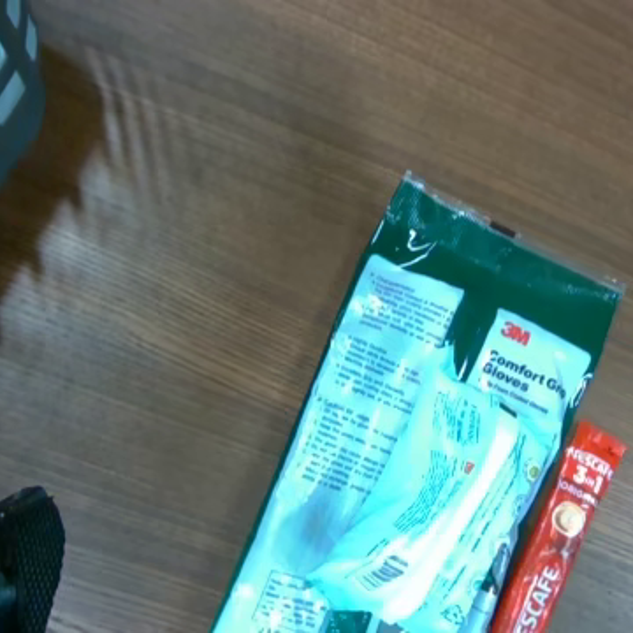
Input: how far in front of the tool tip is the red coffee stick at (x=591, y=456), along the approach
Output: 16.9 cm.
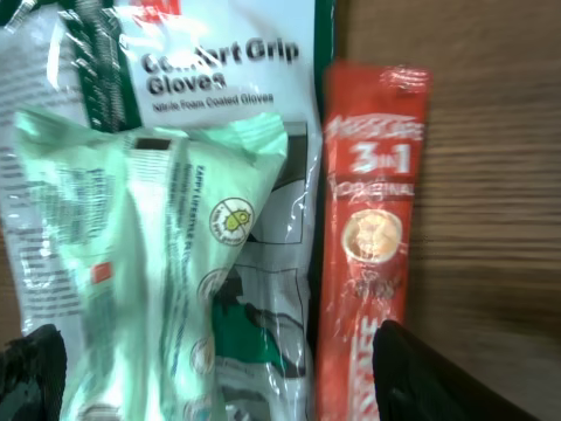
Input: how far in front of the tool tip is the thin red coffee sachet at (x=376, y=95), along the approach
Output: 4.6 cm.
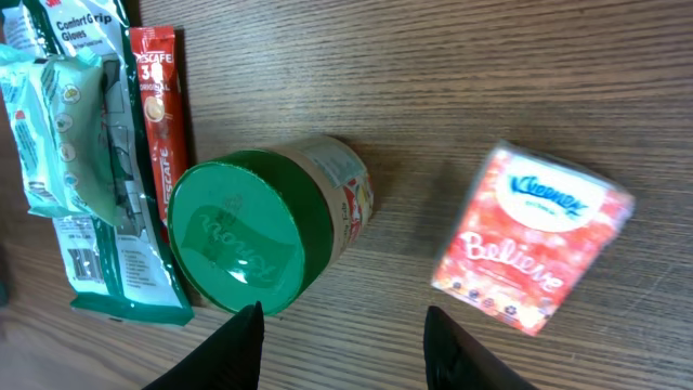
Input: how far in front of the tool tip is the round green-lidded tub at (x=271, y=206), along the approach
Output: 3.8 cm.
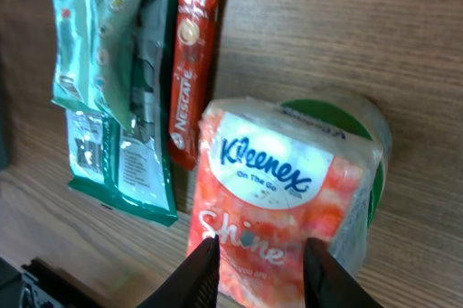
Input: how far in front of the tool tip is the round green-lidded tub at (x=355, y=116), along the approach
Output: 4.4 cm.
